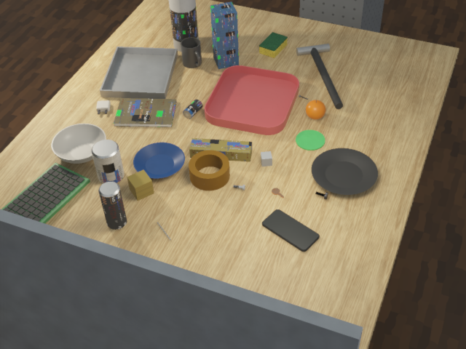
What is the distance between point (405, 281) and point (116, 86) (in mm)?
1236

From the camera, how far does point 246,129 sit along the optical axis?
6.522 ft

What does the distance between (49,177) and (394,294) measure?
1273mm

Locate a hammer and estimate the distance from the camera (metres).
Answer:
(322, 70), 2.157 metres

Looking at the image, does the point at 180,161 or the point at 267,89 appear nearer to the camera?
the point at 180,161

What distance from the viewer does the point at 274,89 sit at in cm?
213.0

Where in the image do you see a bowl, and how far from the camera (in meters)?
[76, 142], 1.978 meters

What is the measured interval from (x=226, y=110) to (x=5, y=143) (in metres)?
1.384

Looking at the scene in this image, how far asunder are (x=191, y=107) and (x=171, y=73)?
21.6cm

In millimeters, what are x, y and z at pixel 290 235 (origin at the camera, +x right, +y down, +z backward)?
(147, 155, -1701)

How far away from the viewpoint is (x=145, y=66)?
2.237m

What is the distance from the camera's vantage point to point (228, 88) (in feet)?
7.020

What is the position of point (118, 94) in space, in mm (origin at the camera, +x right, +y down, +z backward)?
(-363, -255, -2118)

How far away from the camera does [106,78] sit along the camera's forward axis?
2167 millimetres

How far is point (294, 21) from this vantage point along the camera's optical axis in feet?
7.888

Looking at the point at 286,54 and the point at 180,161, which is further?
the point at 286,54

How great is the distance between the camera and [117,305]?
3.525 feet

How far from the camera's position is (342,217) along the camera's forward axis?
5.739 feet

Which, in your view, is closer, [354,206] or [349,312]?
[349,312]
